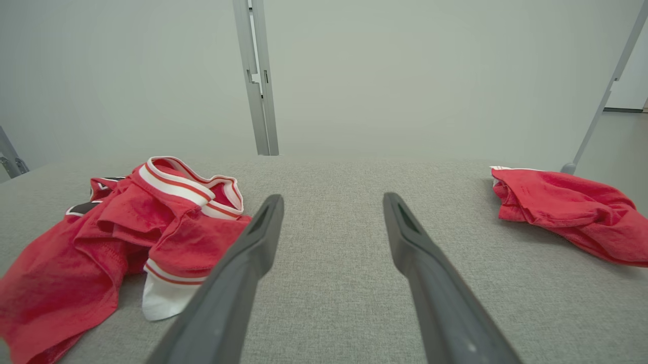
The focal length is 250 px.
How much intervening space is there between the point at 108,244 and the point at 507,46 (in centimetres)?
89.1

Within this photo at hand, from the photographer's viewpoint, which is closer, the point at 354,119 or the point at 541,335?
the point at 541,335

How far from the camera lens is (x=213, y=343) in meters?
0.055

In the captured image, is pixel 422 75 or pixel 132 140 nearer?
pixel 422 75

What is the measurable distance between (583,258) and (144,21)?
103.5cm

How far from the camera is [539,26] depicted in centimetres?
60.7

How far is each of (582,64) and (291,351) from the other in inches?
37.76

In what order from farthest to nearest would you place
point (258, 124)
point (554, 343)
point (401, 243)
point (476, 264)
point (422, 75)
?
point (258, 124) → point (422, 75) → point (476, 264) → point (554, 343) → point (401, 243)

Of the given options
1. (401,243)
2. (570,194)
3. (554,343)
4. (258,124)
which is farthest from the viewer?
(258,124)

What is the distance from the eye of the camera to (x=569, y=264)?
254 millimetres

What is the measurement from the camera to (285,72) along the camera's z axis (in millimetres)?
717

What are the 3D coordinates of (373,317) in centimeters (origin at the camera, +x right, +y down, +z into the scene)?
(4.2, 11.5, 21.0)

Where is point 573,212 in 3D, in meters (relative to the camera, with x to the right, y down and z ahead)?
(0.272, 0.034, 0.262)

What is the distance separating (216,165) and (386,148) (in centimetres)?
52.8

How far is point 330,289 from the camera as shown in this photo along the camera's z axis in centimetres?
23.0

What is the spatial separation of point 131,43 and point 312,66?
1.751 feet

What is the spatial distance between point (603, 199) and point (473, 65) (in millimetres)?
502

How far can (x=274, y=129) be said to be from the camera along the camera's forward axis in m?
0.805

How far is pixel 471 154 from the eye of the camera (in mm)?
787

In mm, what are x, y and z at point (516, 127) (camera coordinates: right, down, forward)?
(577, -162, 735)

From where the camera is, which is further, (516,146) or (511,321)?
(516,146)

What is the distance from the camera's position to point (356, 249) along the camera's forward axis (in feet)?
0.886

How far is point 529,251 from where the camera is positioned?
0.883ft
